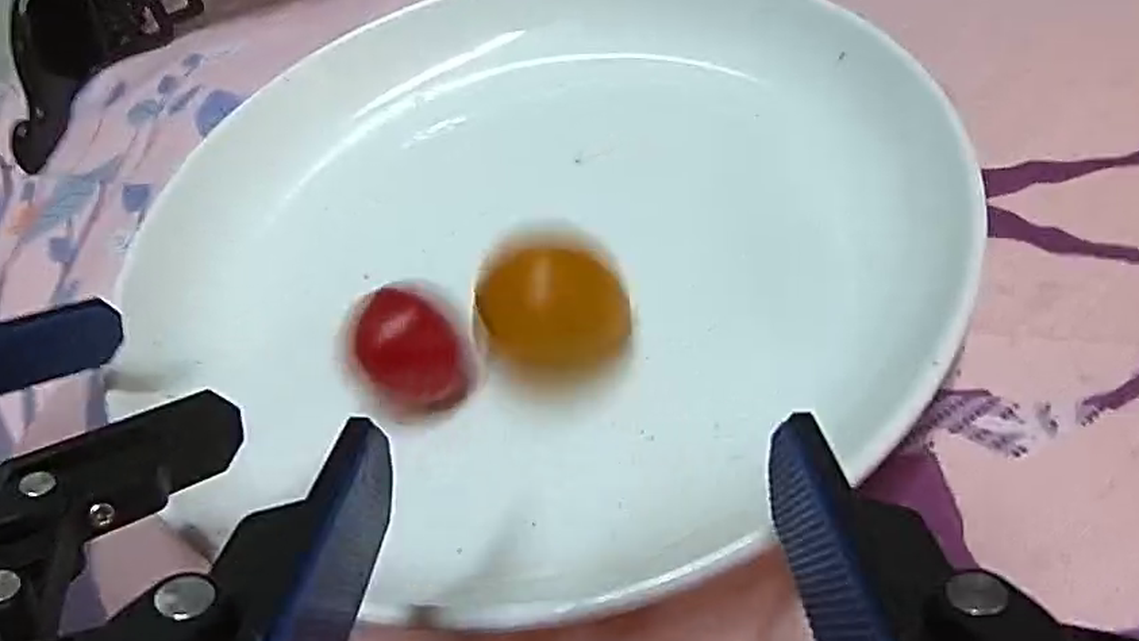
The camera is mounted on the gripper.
Find the depth of the white oval plate. 253mm
the round red tomato at 406,344 how wide 35mm
